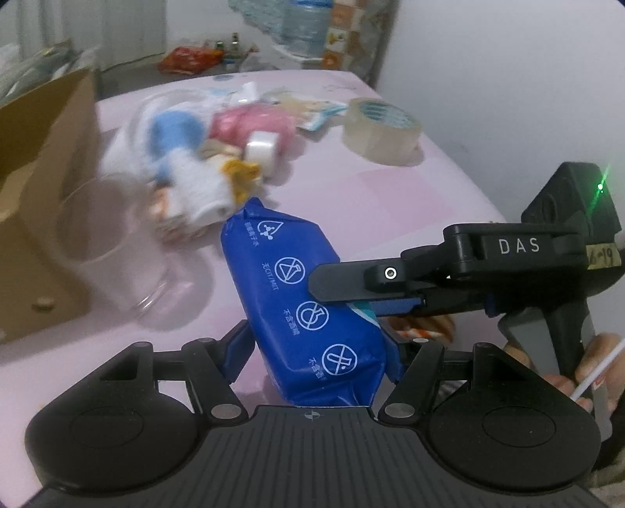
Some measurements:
Input: Locate a blue wipes pack with one point. If it isn't there, say missing.
Output: 301,313
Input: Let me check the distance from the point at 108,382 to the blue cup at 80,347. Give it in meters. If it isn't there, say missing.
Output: missing
Input: What depth does the camera see the point at 284,382 at (meters)?
Output: 0.104
